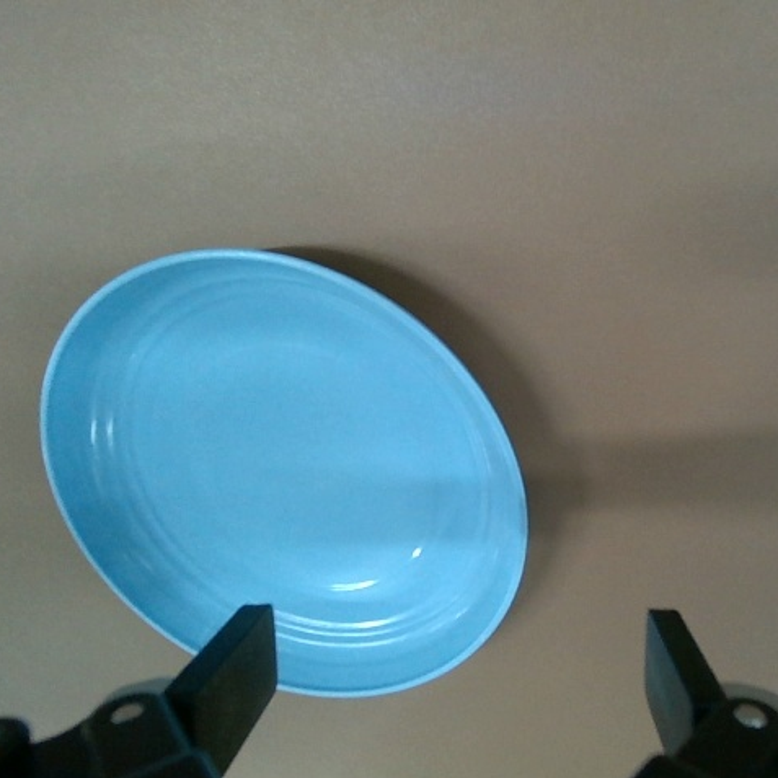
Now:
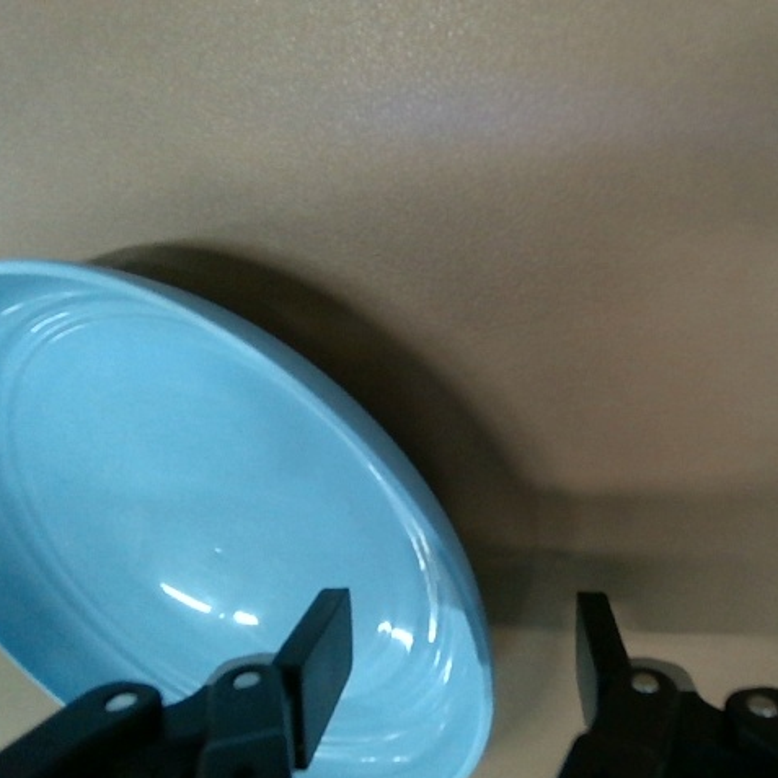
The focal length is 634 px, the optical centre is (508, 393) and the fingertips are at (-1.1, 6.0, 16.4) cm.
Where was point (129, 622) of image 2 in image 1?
[206, 557]
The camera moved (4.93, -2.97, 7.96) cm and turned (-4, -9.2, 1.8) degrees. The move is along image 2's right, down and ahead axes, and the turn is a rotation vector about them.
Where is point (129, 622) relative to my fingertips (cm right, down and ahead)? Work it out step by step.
Match in image 1: (206, 557)
Lens distortion: small
Without the rotation = (206, 557) rotated by (4, 9.2, -1.8) degrees = (331, 509)
Disparity in x = 331 - 129 = 202 px
Pixels from centre = 331 - 508 = -177 px
Depth = (focal length * move right - pixels from centre * move ahead) / disparity = (634 * 4.93 - (-177) * 7.96) / 202 = (3125.62 - (-1408.92)) / 202 = 4534.54 / 202 = 22.4 cm
Right of the camera ~ -13.5 cm
Down from the camera ~ 8.2 cm
From the fingertips = (right, down, depth) - fingertips = (-13.5, 8.2, 22.4) - (-1.1, 6.0, 16.4) = (-12.4, 2.2, 6.0) cm
Between the fingers? no
